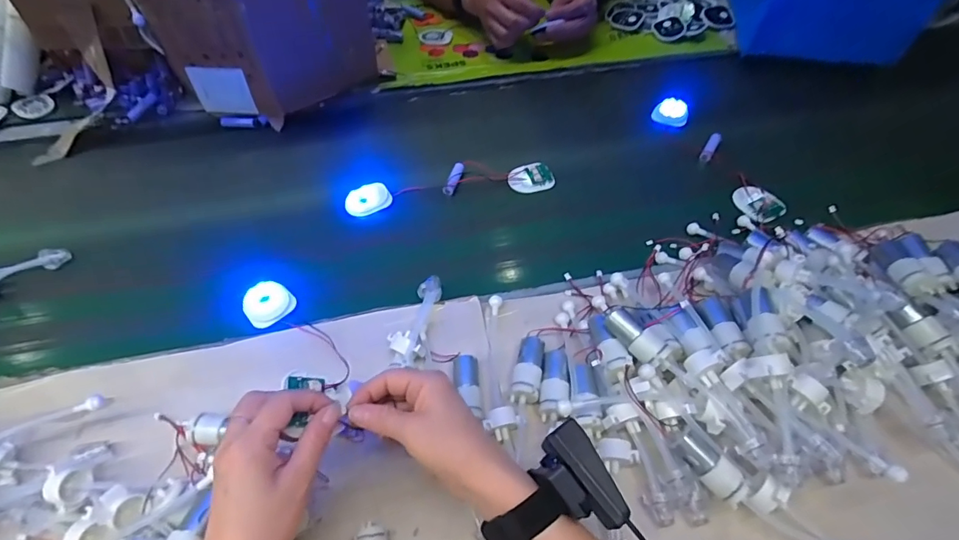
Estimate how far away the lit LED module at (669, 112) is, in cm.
70.7
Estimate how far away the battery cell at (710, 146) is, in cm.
65.5
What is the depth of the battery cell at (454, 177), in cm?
62.6
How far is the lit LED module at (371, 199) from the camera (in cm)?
60.9
